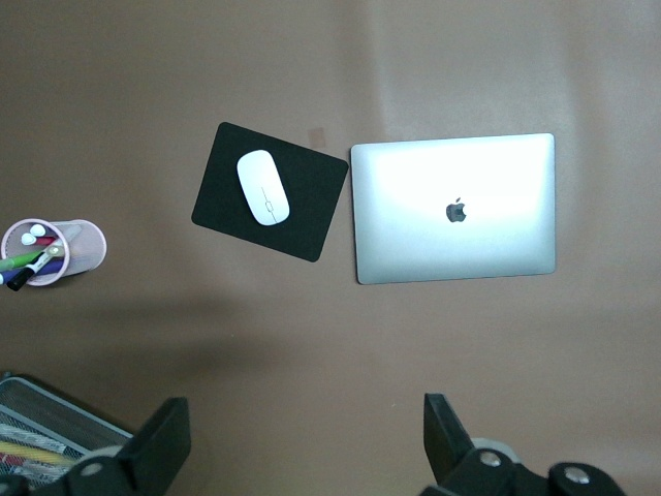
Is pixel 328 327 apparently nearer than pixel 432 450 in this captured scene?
No

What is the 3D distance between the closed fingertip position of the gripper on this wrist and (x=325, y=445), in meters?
0.545

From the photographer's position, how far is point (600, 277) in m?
0.611

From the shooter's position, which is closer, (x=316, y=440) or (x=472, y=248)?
(x=472, y=248)

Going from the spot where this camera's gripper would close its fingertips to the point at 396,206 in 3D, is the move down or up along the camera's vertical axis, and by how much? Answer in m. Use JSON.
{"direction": "up", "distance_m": 0.132}

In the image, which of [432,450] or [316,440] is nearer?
[432,450]

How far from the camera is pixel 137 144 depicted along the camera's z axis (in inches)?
23.91

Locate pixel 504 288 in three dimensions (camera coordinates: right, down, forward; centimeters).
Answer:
(26.4, 5.6, 61.6)

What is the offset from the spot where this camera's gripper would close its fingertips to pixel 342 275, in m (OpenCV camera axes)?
(0.024, -0.027, 0.456)

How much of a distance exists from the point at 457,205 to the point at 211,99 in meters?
0.401

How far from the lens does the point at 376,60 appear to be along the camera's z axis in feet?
1.927

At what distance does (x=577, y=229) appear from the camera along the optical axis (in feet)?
1.984

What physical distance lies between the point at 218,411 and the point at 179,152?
415 mm

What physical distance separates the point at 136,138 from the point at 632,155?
74.7 cm

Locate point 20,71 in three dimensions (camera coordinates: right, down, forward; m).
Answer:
(-0.473, -0.273, 0.600)

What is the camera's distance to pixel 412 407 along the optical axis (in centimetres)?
63.8

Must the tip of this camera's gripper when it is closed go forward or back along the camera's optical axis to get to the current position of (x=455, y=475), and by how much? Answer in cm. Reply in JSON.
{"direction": "back", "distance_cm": 6.5}

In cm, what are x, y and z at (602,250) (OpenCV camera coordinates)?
(41.1, -0.3, 60.7)

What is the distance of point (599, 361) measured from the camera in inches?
24.54

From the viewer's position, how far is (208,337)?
2.081ft

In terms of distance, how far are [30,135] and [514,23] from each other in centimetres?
74.7

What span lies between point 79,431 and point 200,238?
0.352 meters

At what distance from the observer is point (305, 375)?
637 mm

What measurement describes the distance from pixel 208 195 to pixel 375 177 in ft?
0.841

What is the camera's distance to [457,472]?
0.101 meters
